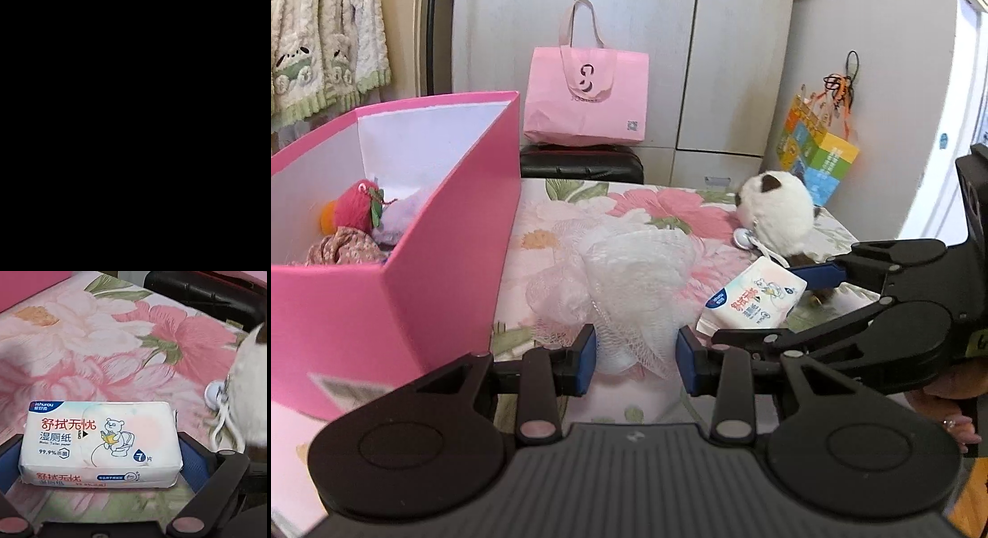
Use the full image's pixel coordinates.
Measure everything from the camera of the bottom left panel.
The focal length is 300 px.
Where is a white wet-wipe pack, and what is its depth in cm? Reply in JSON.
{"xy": [101, 444], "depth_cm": 12.9}
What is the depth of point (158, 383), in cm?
21.9
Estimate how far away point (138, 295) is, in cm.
32.7
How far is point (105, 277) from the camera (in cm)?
36.1
